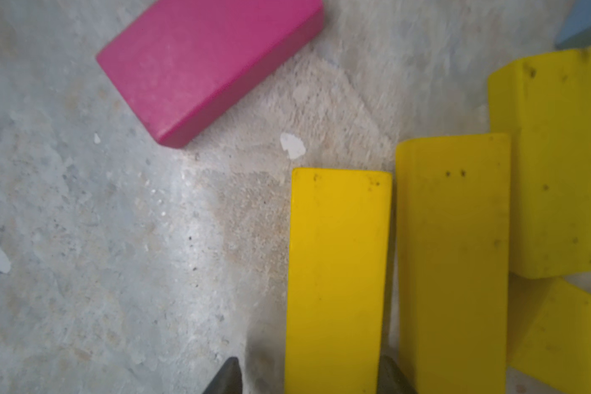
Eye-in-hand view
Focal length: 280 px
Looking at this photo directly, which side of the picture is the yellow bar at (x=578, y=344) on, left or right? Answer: right
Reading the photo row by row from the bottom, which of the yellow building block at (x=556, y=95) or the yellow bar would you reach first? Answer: the yellow bar
